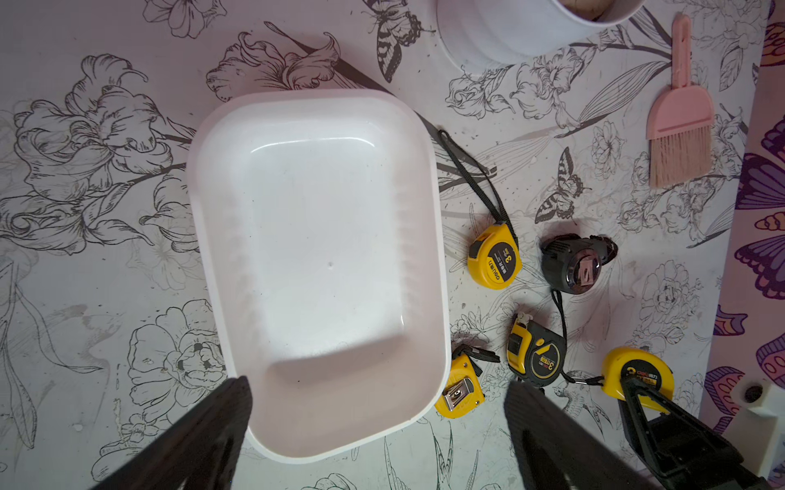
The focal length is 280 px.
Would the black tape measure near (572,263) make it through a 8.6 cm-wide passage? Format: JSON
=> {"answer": true}
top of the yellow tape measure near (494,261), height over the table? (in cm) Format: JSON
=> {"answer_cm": 2.7}
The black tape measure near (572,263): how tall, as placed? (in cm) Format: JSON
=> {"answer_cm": 3.6}
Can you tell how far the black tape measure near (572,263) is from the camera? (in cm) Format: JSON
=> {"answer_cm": 29.8}
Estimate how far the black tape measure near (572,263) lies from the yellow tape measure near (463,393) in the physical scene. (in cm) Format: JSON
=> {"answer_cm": 17.6}
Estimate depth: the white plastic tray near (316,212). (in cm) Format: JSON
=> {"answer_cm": 24.5}
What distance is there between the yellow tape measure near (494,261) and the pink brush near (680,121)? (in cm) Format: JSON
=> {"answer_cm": 33.1}
